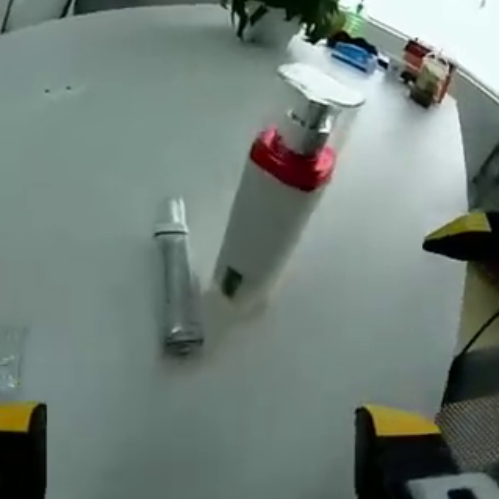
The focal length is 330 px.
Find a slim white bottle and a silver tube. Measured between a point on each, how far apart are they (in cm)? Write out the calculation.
Slim white bottle: at (288, 169), depth ≈ 14.3 cm
Silver tube: at (182, 293), depth ≈ 20.7 cm
Difference in the image plane ≈ 8.1 cm
Depth difference = 20.7 - 14.3 = 6.4 cm
Distance = sqrt(difference in the image plane^2 + depth difference^2) = sqrt(8.1^2 + 6.4^2) = 10.3 cm
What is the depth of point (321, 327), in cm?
24.3
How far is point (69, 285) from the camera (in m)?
0.23
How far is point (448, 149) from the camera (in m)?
0.58
